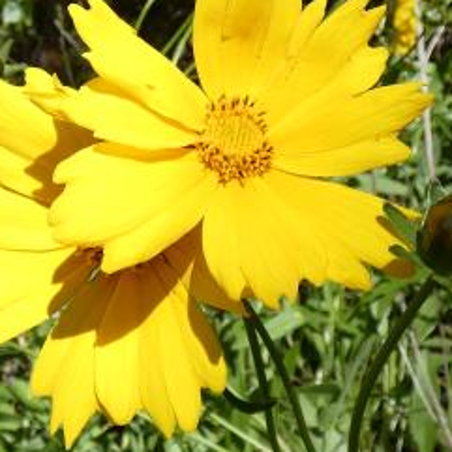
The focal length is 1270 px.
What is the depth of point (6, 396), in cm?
35.2
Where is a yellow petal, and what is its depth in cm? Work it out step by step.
Pixel: (130, 201)
Edges: (49, 212), (216, 186)
Size in the image = sqrt((216 - 49)**2 + (212 - 186)**2) = 169 px
Physical size ~ 2.5 cm
Distance = focal length * physical size / size in the image = 1270 * 2.5 / 169 = 18.8 cm
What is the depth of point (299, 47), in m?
0.199
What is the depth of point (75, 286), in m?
0.210
